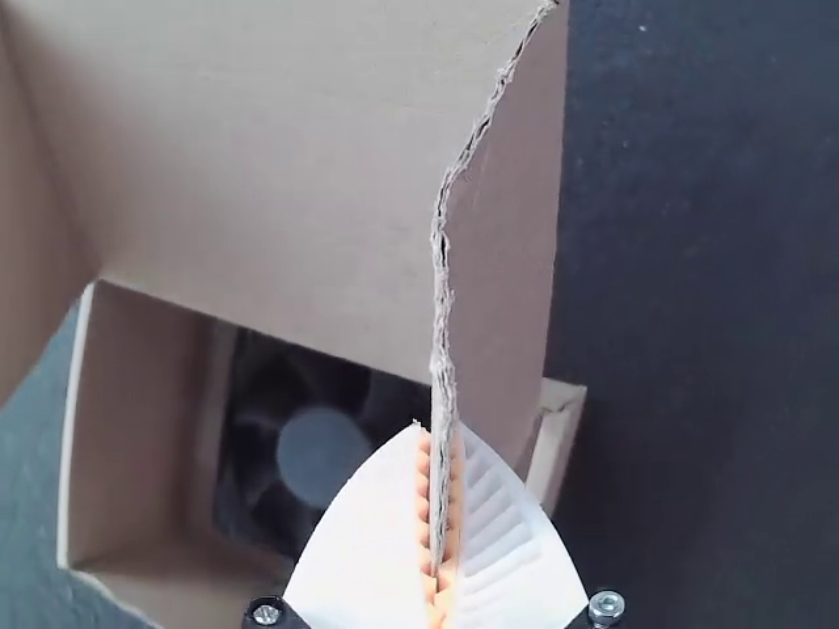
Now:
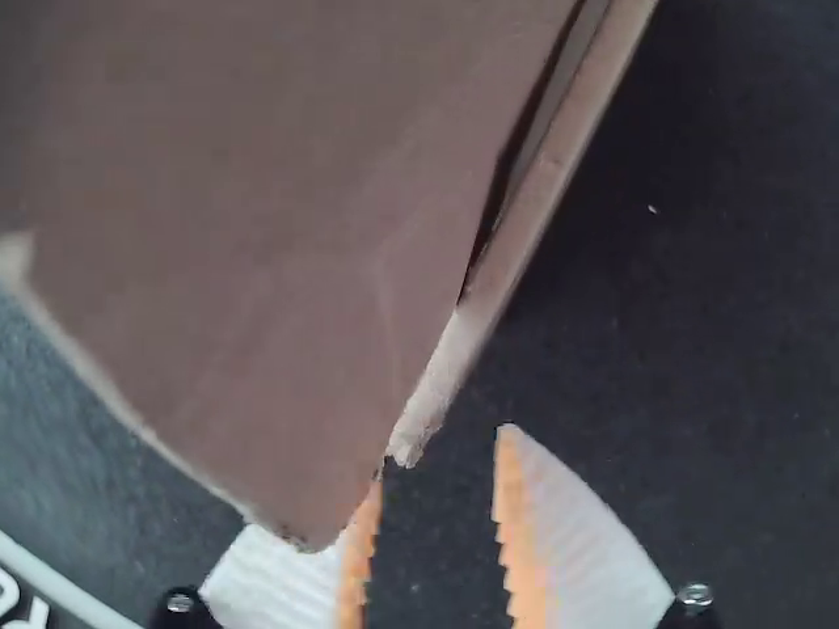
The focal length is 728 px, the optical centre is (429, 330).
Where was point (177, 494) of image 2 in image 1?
out of view
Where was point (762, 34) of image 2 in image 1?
[677, 457]
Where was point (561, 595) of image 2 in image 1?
out of view
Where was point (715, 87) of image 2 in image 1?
[641, 504]
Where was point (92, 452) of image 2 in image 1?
out of view
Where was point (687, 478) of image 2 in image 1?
out of view
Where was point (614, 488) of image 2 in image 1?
out of view
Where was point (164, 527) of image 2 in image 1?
out of view
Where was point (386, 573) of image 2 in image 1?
out of view
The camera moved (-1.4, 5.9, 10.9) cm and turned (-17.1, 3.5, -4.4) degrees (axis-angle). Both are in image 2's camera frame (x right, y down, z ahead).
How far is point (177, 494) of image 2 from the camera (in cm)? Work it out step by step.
Match in image 1: out of view, so can't triangulate
Depth by eye ≈ 25.1 cm
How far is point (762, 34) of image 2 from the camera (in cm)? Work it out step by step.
Match in image 1: (677, 457)
Lens distortion: too large to triangulate
Depth by eye ≈ 16.4 cm
